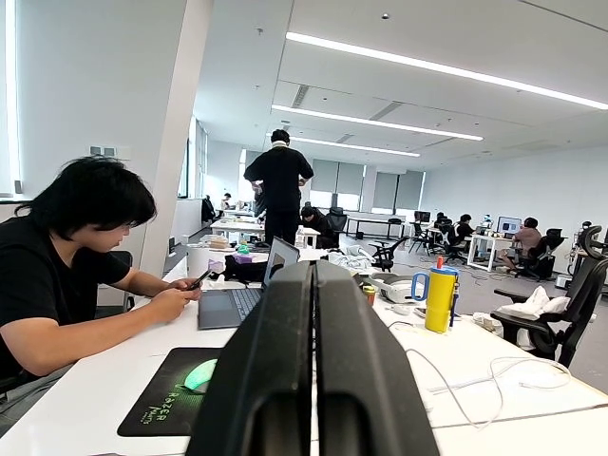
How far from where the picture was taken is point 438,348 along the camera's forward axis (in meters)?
0.831

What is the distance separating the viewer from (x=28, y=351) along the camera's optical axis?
0.564 meters

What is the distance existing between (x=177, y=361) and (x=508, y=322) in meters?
1.494

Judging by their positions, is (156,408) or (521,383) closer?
(156,408)

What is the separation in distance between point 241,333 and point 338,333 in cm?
2.2

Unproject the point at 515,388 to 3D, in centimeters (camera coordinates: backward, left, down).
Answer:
(-66.2, -47.1, 31.8)

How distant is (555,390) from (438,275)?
0.388 meters

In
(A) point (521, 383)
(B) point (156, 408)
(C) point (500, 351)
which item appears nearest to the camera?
(B) point (156, 408)

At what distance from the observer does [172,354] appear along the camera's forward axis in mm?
680

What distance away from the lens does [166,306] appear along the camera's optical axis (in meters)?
0.803

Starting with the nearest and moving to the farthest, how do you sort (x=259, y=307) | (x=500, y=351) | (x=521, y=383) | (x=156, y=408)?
(x=259, y=307) < (x=156, y=408) < (x=521, y=383) < (x=500, y=351)

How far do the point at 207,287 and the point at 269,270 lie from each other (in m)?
0.265

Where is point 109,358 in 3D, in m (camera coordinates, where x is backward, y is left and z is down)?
(-0.642, 0.445, 0.242)

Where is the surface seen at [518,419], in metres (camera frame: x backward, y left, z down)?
(-0.556, -0.403, 0.329)

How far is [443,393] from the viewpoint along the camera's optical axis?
62.2 cm

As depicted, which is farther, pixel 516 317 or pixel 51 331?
pixel 516 317

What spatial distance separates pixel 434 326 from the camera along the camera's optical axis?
0.940 meters

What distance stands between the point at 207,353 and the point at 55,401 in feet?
0.911

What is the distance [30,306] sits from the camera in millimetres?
606

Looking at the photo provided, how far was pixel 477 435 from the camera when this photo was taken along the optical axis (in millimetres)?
509

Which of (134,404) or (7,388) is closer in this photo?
(134,404)

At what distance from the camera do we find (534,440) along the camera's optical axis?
1.652 feet

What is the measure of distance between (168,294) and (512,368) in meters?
0.950
